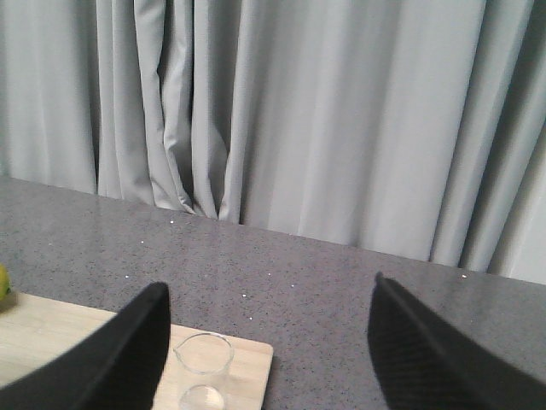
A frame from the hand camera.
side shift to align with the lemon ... Left: 0.29 metres.
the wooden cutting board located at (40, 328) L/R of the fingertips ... Left.
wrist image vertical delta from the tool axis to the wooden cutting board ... Down: 0.21 metres.
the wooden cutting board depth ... 0.44 metres.
